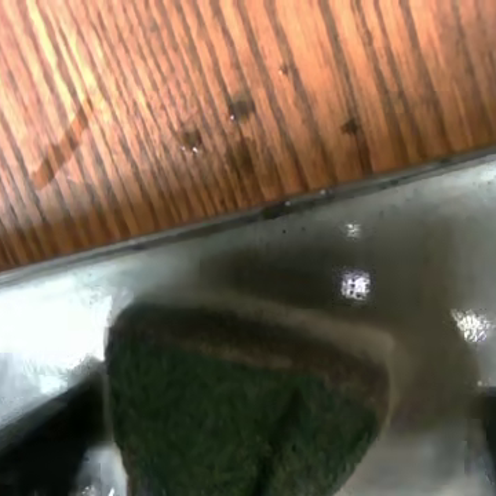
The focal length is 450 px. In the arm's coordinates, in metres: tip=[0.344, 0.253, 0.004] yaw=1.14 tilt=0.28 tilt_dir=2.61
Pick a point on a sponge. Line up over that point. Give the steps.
Sponge: at (241, 405)
Going straight down, the gripper lands at: (284, 407)
Error right in the image ~ -0.009 m
Error up in the image ~ 0.006 m
Image right, in the arm's axes = (cos(yaw), sin(yaw)) = (cos(1.14), sin(1.14)) = (0.418, 0.909)
Image up, in the arm's axes = (-sin(yaw), cos(yaw)) = (-0.909, 0.418)
Move = error right * image right + error up * image up = -0.009 * (0.418, 0.909) + 0.006 * (-0.909, 0.418) = (-0.009, -0.006) m
Goal = tip + move = (0.344, 0.253) + (-0.009, -0.006) = (0.335, 0.247) m
Distance to move = sqrt((-0.009)**2 + (-0.006)**2) = 0.011 m
Lined up already (within 0.02 m)? 0.011 < 0.02, so yes
